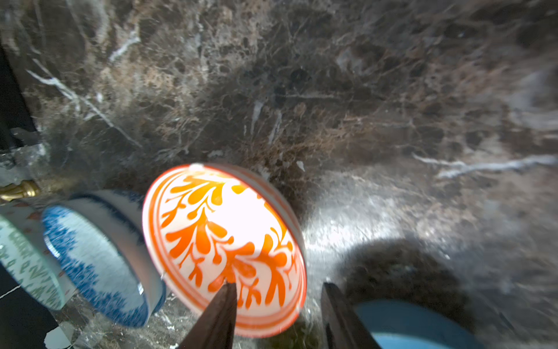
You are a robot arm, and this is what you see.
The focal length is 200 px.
Operator: Is the orange-patterned bowl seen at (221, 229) beyond where the jaws end up after a 170 millimeters advance along their pointing direction?
Robot: No.
Operator: State the lateral offset of the orange-patterned bowl with respect to the gripper tips.
Robot: Left 48 millimeters.
